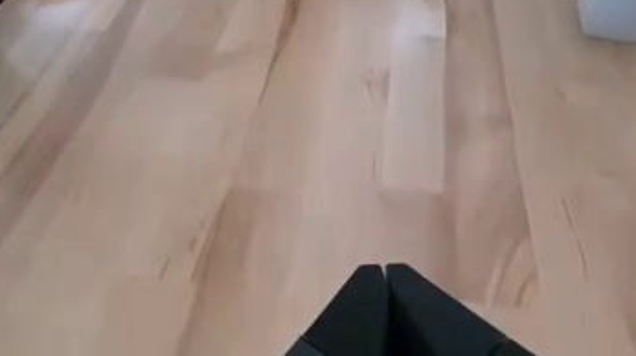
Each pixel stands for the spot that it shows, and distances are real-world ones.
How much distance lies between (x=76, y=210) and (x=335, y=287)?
6.34 inches

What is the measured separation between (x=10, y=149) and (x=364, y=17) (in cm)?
31.1

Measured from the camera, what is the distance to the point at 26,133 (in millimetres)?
401

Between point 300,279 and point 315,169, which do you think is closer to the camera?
point 300,279

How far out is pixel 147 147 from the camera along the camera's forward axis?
398 mm

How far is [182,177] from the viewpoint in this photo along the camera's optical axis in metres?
0.381

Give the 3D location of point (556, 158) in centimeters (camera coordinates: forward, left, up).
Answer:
(41.7, -16.9, 1.3)

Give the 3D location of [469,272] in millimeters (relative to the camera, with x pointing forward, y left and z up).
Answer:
(340, -88, -55)

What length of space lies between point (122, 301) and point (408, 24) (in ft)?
1.161

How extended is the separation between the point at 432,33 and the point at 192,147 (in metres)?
0.250

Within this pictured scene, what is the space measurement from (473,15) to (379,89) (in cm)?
15.8

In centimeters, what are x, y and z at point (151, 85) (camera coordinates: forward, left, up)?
(44.9, 12.3, 6.9)

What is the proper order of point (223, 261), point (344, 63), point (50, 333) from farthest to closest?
point (344, 63), point (223, 261), point (50, 333)

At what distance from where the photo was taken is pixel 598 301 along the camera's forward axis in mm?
330

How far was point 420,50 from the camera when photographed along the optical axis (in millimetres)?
507

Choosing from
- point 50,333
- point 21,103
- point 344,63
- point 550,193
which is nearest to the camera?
point 50,333

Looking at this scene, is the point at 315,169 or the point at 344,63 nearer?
the point at 315,169

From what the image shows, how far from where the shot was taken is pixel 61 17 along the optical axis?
0.508 m

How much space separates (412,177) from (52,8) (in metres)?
0.347

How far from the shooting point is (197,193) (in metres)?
0.372

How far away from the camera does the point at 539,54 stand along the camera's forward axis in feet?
1.691

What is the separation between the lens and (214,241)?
345mm

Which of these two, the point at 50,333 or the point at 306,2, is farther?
the point at 306,2
